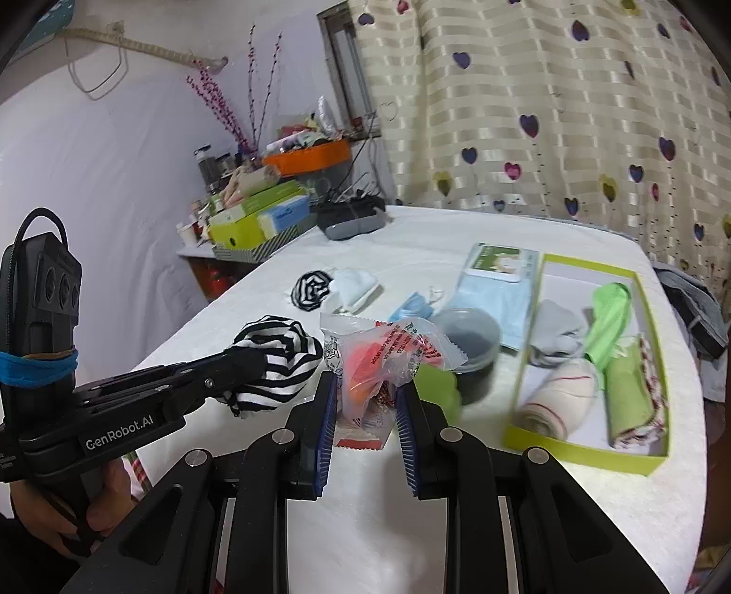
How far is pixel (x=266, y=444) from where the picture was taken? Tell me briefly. Roughly 0.071m from the viewpoint.
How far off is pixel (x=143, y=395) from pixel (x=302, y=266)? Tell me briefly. Estimated: 0.470m.
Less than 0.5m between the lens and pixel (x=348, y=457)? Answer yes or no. yes
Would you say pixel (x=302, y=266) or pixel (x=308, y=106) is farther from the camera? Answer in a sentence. It's pixel (x=308, y=106).
